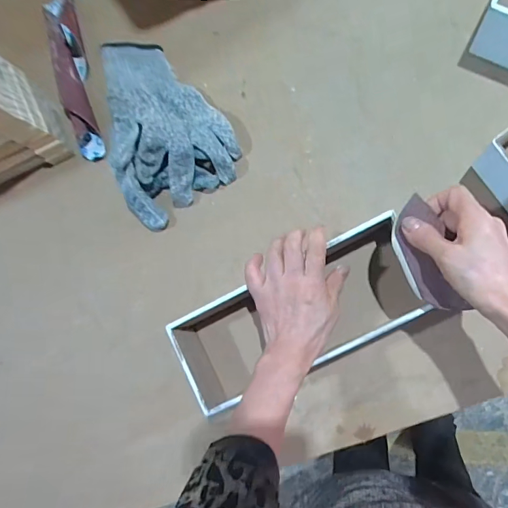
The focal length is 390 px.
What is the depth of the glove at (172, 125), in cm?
44.2
